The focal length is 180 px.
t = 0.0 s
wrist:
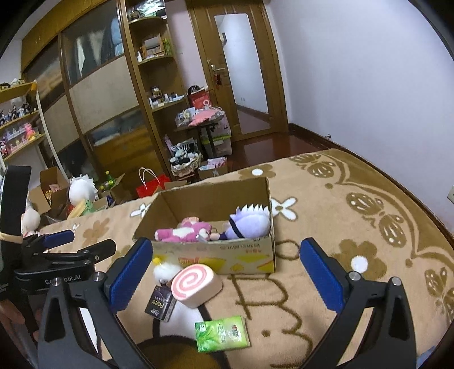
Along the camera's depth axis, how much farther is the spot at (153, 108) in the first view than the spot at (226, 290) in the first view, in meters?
0.962 m

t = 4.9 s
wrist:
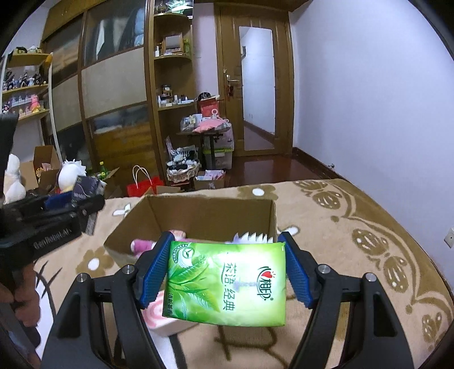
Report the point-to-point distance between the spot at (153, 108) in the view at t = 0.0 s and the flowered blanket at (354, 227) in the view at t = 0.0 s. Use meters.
1.479 m

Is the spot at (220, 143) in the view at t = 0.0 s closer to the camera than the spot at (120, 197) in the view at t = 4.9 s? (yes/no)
No

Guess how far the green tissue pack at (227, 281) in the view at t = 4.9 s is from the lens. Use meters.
0.088 m

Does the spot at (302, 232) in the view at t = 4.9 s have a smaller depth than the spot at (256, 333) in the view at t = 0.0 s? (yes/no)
No

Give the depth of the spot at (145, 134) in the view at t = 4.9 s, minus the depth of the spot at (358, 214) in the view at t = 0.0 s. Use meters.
1.038 m

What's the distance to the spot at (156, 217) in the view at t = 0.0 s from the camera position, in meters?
0.360 m

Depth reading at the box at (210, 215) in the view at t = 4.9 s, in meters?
0.315 m

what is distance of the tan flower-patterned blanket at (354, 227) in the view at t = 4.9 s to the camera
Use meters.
0.332 m

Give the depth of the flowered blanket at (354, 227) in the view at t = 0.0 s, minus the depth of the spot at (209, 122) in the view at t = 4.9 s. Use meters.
-0.923 m

